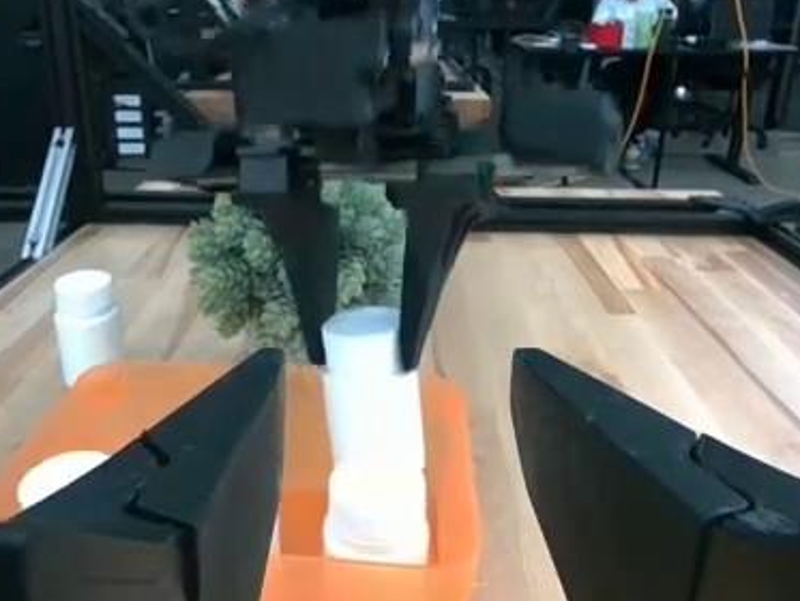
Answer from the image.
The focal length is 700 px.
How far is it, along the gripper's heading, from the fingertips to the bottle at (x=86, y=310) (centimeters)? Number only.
30.2
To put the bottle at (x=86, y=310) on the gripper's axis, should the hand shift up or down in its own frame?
down
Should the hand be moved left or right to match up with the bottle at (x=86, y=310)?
left
